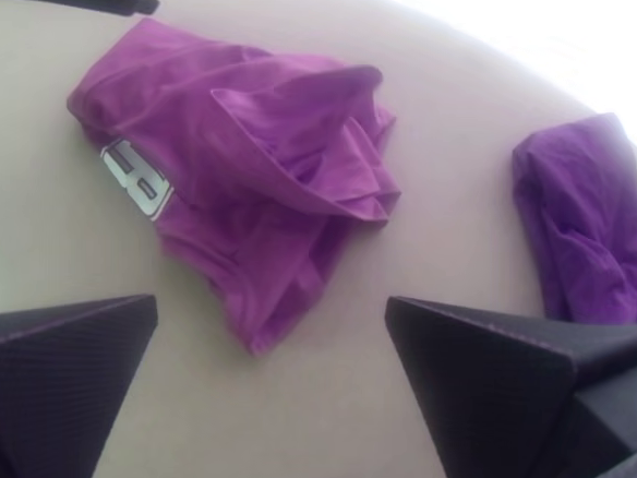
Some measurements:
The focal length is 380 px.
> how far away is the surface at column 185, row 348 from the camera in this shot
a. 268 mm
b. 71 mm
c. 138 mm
a
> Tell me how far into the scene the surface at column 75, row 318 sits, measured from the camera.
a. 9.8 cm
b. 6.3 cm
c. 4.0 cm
b
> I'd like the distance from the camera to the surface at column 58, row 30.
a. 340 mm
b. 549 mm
a
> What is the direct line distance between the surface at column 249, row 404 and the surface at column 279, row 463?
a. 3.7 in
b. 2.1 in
b
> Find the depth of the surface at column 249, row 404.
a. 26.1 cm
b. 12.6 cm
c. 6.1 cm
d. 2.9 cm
a
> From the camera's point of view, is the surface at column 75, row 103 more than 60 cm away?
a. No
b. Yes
a
